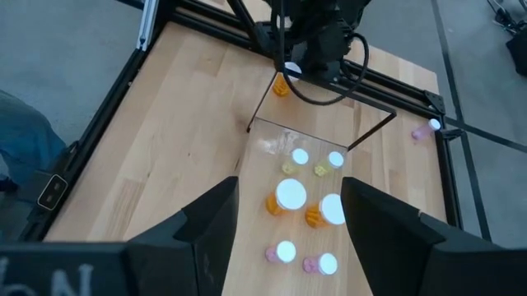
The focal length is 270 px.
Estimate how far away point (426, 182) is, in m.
0.61
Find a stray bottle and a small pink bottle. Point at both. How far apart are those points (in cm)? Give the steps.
Stray bottle: pixel (332, 163), depth ≈ 42.6 cm
Small pink bottle: pixel (423, 131), depth ≈ 63.9 cm
Difference across the image ≈ 28.5 cm
Depth difference = 63.9 - 42.6 = 21.3 cm
Straight-line distance = sqrt(difference across the image^2 + depth difference^2) = sqrt(28.5^2 + 21.3^2) = 35.6 cm
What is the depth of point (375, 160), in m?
0.60
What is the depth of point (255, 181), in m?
0.45
